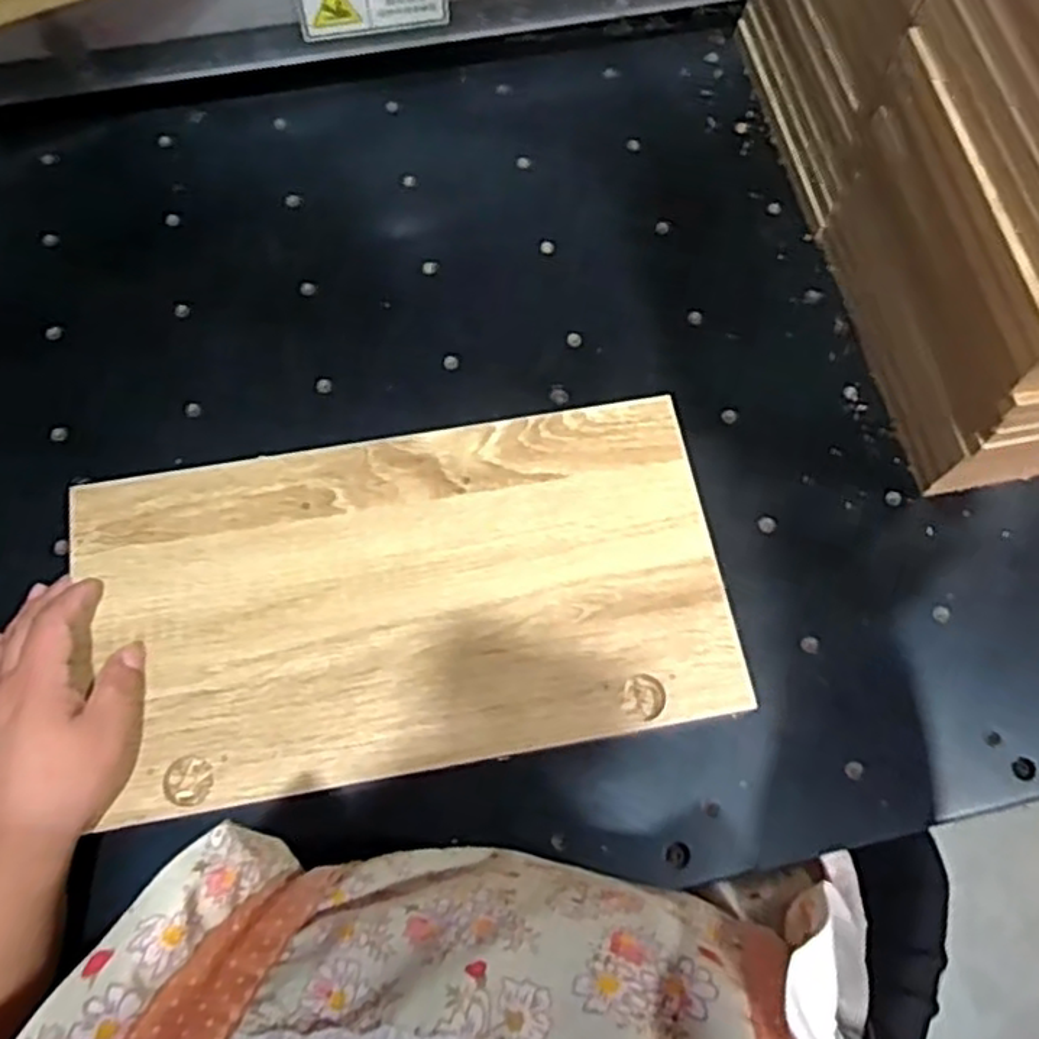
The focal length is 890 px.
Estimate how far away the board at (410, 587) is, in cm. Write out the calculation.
Endpoints: (90, 656), (712, 543)
Real size ≈ 36.2 cm
Size in pixels = √((712 − 90)² + (656 − 543)²) = 632 px
Distance from the camera = focal length × real size ÷ size in pixels = 890 × 36.2 ÷ 632 = 51.0 cm
